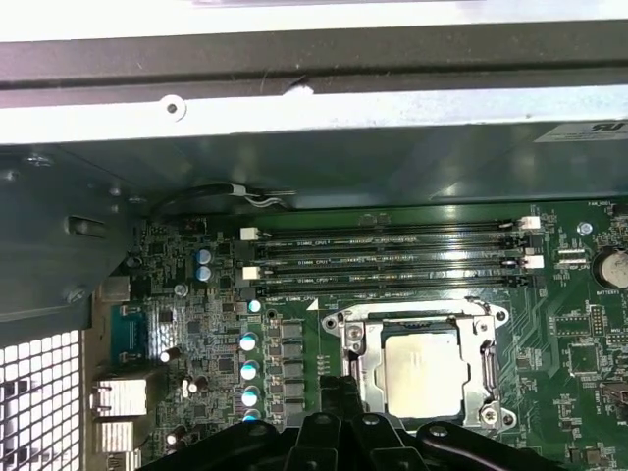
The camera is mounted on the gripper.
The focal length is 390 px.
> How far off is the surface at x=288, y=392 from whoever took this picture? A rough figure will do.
8 inches
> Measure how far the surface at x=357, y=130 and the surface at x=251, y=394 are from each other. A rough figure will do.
7 inches
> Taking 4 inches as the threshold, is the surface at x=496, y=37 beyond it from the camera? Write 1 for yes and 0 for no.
0
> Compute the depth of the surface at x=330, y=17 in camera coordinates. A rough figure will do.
3 inches
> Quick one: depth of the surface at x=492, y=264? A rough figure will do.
8 inches
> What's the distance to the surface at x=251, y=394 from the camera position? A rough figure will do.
8 inches
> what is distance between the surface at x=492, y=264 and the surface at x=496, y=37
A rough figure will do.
7 inches
